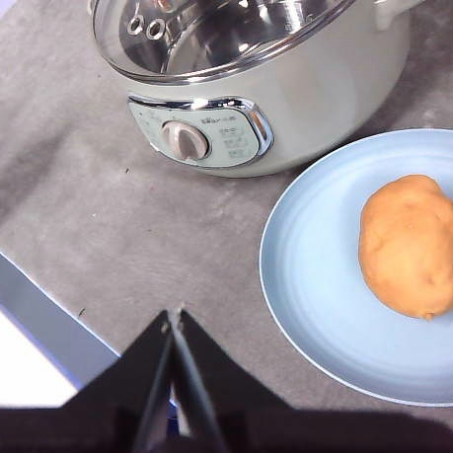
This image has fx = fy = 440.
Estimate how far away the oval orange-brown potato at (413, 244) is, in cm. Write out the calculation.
True size ≈ 9.0 cm
Edges: (413, 175), (413, 316)
Size in pixels = 316 - 175 = 141 px
Distance from the camera = focal length * true size / size in pixels = 440 * 9.0 / 141 = 28.1 cm
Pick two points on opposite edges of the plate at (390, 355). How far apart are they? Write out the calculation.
True size ≈ 19.0 cm
Edges: (370, 137), (370, 394)
Size in pixels = 394 - 137 = 257 px
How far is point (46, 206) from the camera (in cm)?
50.3
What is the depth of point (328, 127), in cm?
33.6
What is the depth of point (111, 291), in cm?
41.4
